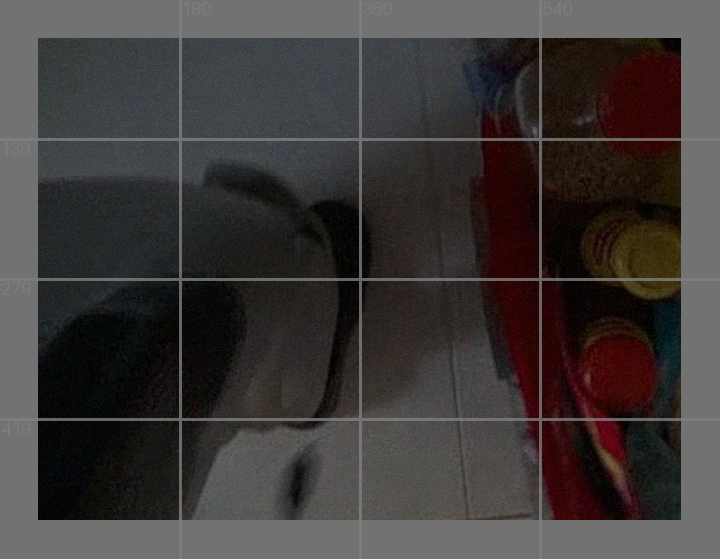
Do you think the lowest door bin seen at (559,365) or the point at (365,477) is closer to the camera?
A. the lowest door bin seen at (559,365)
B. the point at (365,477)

A

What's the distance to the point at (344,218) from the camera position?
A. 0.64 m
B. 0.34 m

A

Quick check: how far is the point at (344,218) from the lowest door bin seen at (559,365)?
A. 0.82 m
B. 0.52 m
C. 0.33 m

C

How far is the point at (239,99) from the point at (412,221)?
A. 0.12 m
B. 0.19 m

B

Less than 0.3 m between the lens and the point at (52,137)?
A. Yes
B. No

B

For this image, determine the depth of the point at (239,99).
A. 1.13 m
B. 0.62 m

B

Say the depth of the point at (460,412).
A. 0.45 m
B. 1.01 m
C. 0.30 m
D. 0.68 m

D

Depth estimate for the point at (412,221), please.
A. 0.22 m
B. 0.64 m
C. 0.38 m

B

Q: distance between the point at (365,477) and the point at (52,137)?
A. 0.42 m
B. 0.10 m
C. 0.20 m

A

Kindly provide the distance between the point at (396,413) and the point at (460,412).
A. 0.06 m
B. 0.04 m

A

